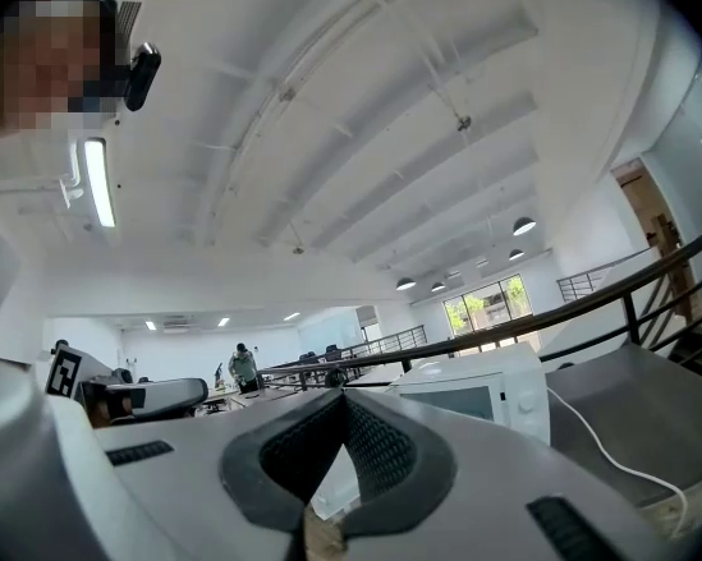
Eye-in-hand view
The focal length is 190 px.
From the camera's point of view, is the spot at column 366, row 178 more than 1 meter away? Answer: yes
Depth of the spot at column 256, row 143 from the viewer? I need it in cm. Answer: 192 centimeters or so.
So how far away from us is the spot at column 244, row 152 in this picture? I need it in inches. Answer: I'd say 73 inches.
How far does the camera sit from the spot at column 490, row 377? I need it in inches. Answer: That's 15 inches.
